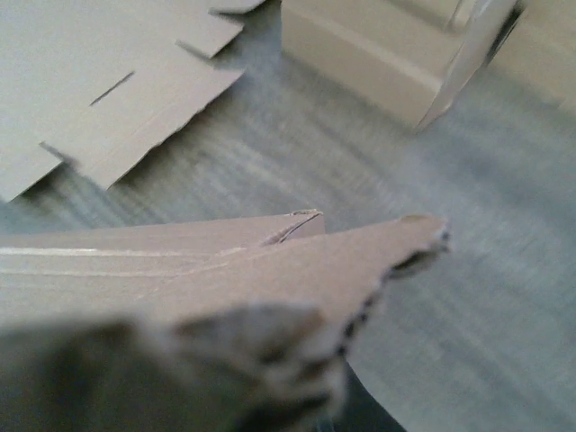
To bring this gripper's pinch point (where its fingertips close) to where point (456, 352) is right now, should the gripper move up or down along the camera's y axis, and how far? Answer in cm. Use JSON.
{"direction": "down", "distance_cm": 7.4}

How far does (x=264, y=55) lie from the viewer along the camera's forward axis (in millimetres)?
401

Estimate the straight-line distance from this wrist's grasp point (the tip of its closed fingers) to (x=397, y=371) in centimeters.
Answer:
21.2

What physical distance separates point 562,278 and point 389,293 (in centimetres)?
15.4

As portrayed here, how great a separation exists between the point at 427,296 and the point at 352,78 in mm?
228

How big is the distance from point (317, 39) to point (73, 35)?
11.25 inches

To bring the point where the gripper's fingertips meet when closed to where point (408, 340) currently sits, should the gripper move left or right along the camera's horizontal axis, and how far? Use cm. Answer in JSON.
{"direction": "right", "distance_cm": 9.6}

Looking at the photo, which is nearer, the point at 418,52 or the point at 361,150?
the point at 418,52

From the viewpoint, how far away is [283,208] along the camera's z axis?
0.324m

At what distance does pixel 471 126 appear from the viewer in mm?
366

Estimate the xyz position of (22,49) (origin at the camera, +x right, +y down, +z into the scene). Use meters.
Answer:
(-0.299, -0.188, 0.394)

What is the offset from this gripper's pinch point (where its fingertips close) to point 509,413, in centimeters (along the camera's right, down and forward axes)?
(16.5, 11.3, 16.4)

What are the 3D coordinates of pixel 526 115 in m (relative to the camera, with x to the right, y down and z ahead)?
(0.259, -0.108, 0.374)

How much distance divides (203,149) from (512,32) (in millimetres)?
346

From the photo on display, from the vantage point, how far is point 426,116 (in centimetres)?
33.7

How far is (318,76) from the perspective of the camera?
1.278ft

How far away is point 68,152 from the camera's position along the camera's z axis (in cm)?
34.0

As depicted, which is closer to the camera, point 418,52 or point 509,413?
point 509,413

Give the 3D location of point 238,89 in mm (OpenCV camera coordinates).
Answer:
(-52, -137, 380)

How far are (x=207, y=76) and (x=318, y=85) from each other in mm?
121

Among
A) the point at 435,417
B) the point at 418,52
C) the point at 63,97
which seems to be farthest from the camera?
the point at 63,97

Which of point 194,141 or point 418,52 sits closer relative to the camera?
point 418,52

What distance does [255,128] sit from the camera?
35.9cm

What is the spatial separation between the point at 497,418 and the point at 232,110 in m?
0.355

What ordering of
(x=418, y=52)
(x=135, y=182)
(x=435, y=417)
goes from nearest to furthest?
(x=435, y=417) < (x=418, y=52) < (x=135, y=182)

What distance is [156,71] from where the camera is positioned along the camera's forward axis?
15.15 inches

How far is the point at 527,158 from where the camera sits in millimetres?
351
